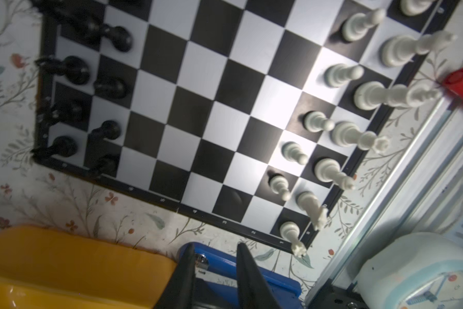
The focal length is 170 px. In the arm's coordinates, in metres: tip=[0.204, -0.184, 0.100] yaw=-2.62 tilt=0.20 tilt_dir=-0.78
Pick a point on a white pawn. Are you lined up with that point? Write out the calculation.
White pawn: at (360, 22)
Where the gripper would land: (217, 188)
Gap right in the image ~ 0.097 m
Gap up in the image ~ 0.123 m
Image right, in the arm's axes = (cos(yaw), sin(yaw)) = (cos(-2.62), sin(-2.62)) = (-0.867, -0.498)
Image up, in the arm's axes = (-sin(yaw), cos(yaw)) = (0.498, -0.867)
Move = gap right * image right + gap up * image up = 0.097 * (-0.867, -0.498) + 0.123 * (0.498, -0.867) = (-0.023, -0.155) m
Goal = tip + move = (0.204, -0.184) + (-0.023, -0.155) = (0.181, -0.339) m
Length of the move = sqrt((-0.023)**2 + (-0.155)**2) = 0.157 m
Lined up (within 0.02 m)? 0.157 >= 0.02, so no
